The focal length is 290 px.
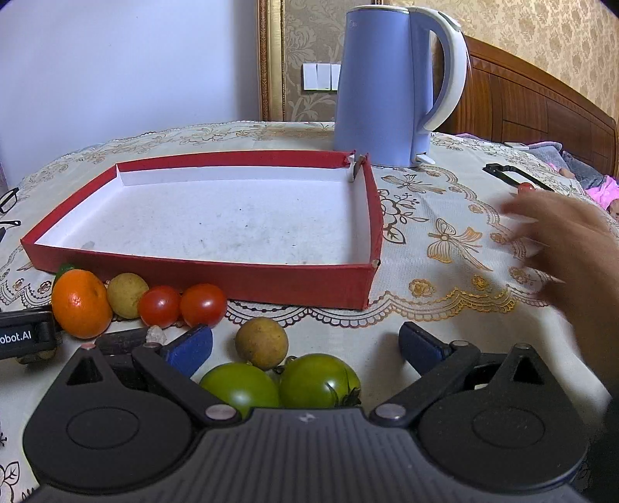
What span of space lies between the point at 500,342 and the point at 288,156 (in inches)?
10.07

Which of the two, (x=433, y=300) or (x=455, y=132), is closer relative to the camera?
(x=433, y=300)

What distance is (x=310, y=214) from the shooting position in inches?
9.90

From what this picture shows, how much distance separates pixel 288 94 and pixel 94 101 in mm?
685

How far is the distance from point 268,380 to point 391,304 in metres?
0.094

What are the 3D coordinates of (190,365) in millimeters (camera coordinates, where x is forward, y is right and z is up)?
(105, -47, -43)

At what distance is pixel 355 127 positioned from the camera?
352 mm

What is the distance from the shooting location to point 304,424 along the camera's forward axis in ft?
0.172

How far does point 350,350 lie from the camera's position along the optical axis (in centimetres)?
14.6

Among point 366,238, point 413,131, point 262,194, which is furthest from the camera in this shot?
point 413,131

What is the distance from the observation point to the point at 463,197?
11.64 inches

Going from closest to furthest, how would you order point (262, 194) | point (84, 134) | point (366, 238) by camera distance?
point (366, 238) < point (262, 194) < point (84, 134)

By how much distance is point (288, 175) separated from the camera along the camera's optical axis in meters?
0.300

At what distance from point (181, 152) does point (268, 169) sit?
228mm

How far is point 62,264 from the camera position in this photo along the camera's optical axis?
162mm

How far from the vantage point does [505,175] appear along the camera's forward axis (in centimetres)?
35.8

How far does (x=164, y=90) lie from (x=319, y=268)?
3.090ft

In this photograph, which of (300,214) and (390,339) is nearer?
(390,339)

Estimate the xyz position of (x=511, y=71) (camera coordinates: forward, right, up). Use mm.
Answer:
(748, 818, 747)

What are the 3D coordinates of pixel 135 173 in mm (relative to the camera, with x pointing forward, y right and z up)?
(304, -212, 106)

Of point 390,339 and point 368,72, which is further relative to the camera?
point 368,72

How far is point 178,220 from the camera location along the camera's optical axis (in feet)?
0.812

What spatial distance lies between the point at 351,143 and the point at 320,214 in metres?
0.173
